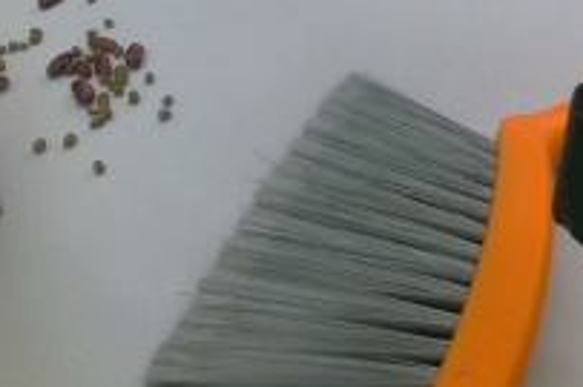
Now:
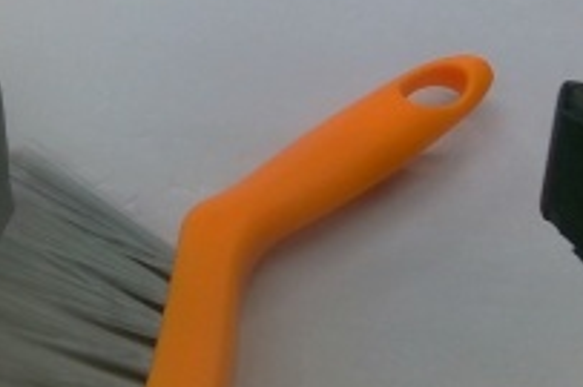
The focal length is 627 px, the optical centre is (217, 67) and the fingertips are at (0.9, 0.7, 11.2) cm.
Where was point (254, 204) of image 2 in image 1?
[550, 126]
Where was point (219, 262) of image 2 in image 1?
[529, 153]
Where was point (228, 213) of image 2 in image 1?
[536, 125]
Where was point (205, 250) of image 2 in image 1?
[521, 144]
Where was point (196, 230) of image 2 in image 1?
[512, 131]
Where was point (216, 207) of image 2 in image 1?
[526, 120]
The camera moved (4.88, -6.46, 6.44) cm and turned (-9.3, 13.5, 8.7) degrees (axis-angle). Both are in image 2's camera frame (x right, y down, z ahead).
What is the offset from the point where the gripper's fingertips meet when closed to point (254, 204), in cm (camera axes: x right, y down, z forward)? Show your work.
In image 1: (550, 126)
Lens distortion: small
Without the rotation = (550, 126) rotated by (9.3, -13.5, -8.7) degrees = (377, -13)
Parallax in y = -13 − 204 = -217 px
Pixels from centre = -13 − 67 = -80 px
Depth = (focal length × move down − pixels from centre × move ahead) / parallax = (627 × (-6.46) − (-80) × 6.44) / (-217) = (-4050.42 − (-515.2)) / (-217) = -3535.22 / (-217) = 16.3 cm
Right of the camera = (x − centre x) × depth / focal length = (254 − 217) × 16.3 / 627 = 1.0 cm
Down from the camera = (y − centre y) × depth / focal length = (204 − 67) × 16.3 / 627 = 3.6 cm
Offset = (right, down, depth) − fingertips = (1.0, 3.6, 16.3) − (0.9, 0.7, 11.2) = (0.1, 2.9, 5.1) cm
Between the fingers? no
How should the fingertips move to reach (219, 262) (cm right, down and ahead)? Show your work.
In image 1: (529, 153)
Lens distortion: small
Without the rotation = (529, 153) rotated by (9.3, -13.5, -8.7) degrees = (362, 14)
Parallax in y = 14 − 262 = -248 px
Pixels from centre = 14 − 67 = -53 px
Depth = (focal length × move down − pixels from centre × move ahead) / parallax = (627 × (-6.46) − (-53) × 6.44) / (-248) = (-4050.42 − (-341.32)) / (-248) = -3709.1 / (-248) = 15.0 cm
Right of the camera = (x − centre x) × depth / focal length = (219 − 217) × 15.0 / 627 = 0.0 cm
Down from the camera = (y − centre y) × depth / focal length = (262 − 67) × 15.0 / 627 = 4.7 cm
Offset = (right, down, depth) − fingertips = (0.0, 4.7, 15.0) − (0.9, 0.7, 11.2) = (-0.9, 4.0, 3.8) cm
Between the fingers? no
